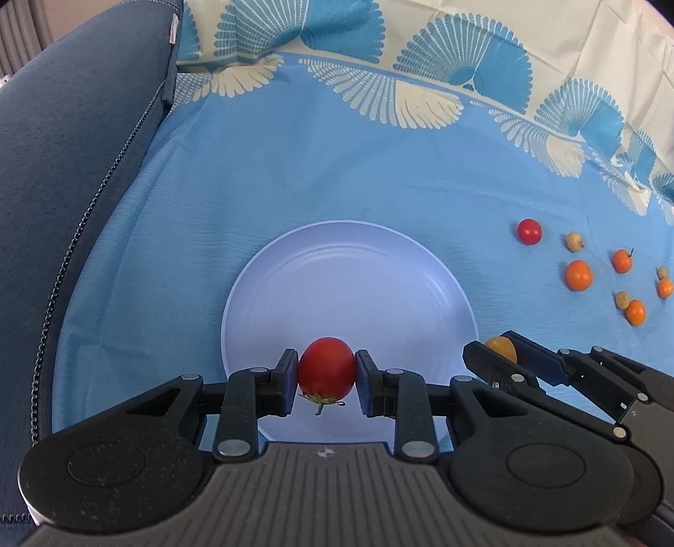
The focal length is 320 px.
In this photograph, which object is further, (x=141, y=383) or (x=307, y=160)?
(x=307, y=160)

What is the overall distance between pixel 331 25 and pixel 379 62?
3.91 inches

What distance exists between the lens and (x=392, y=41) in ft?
1.213

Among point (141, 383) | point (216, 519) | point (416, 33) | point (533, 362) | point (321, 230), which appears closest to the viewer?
point (216, 519)

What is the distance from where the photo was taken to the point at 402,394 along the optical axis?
0.087 metres

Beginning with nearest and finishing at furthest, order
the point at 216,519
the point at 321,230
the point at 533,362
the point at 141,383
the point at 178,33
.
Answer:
the point at 216,519 < the point at 533,362 < the point at 141,383 < the point at 321,230 < the point at 178,33

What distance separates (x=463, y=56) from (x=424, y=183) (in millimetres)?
289

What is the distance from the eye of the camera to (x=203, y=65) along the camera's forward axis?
14.25 inches

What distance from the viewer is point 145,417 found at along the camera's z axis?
6.5 centimetres

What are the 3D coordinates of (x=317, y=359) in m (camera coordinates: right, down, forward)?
(-0.005, 0.034, 0.133)

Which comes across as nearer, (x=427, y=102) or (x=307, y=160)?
(x=307, y=160)

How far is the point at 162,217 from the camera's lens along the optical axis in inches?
10.07

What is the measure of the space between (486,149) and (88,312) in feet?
1.666

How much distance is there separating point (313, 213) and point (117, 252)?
0.185 meters

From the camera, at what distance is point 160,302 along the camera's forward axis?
8.76 inches

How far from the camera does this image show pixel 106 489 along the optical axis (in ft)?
0.125

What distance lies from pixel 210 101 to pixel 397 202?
27.6 cm

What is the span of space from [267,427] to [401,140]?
34.7cm

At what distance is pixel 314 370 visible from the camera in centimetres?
13.0

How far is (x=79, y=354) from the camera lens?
0.182m

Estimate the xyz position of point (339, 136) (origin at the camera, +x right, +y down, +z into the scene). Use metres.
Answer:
(0.012, -0.171, 0.341)

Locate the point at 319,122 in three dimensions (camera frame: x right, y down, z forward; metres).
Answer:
(-0.011, -0.192, 0.345)
